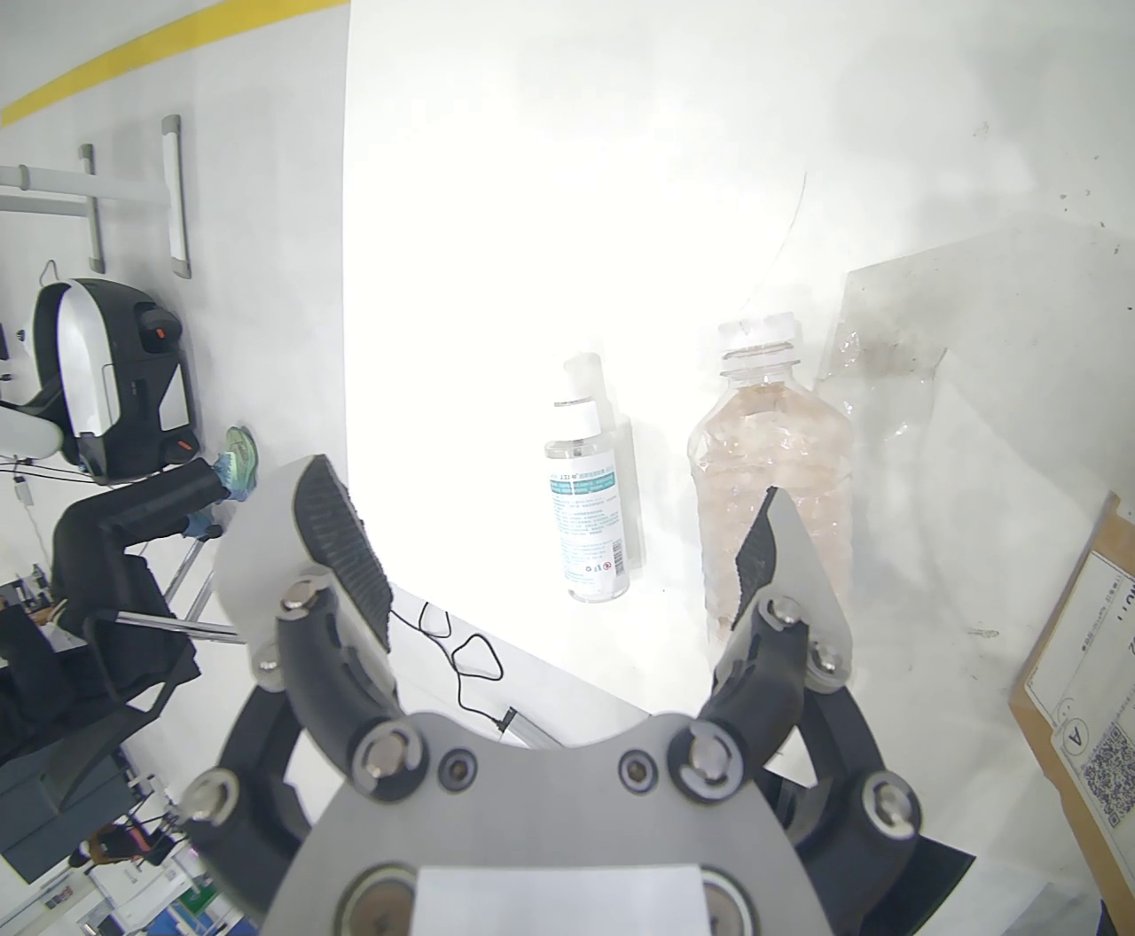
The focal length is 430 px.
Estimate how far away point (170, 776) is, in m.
3.67
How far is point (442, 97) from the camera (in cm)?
23.3
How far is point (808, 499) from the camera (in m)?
0.17
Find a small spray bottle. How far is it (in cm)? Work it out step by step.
Location: (581, 453)
Endpoints: (569, 371), (599, 602)
Size in the image = √((599 - 569)² + (602 - 371)²) = 233 px
True size ≈ 13.1 cm
Distance = focal length · true size / size in the image = 430 · 13.1 / 233 = 24.2 cm
